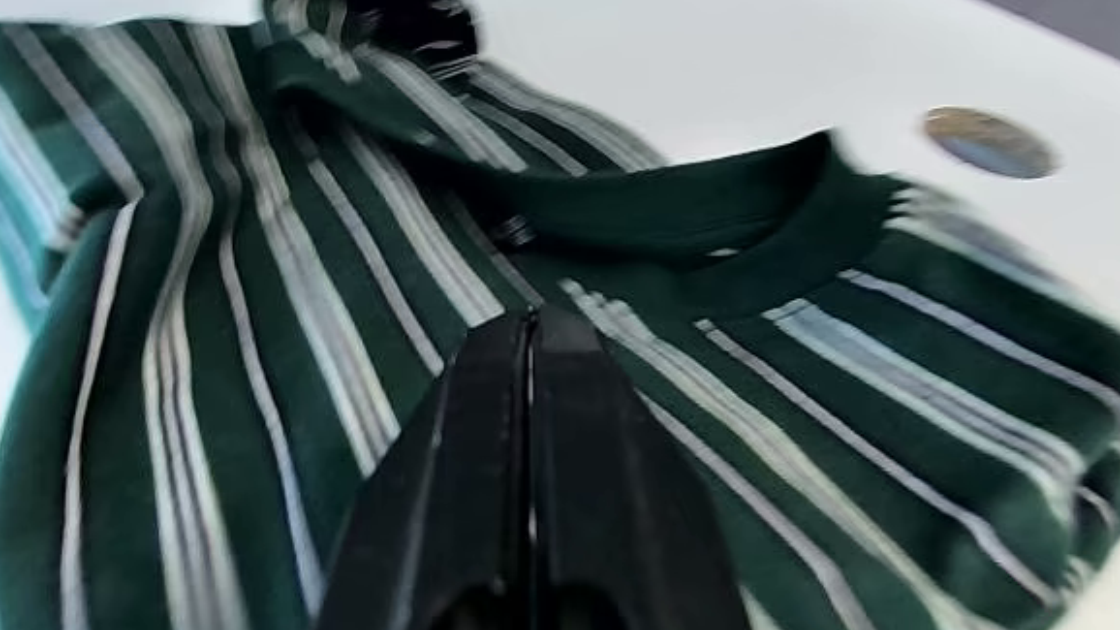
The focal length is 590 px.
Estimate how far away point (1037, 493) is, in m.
0.113
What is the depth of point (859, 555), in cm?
10.9
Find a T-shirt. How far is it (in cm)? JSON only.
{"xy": [256, 223], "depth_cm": 16.9}
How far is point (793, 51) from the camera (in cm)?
31.7
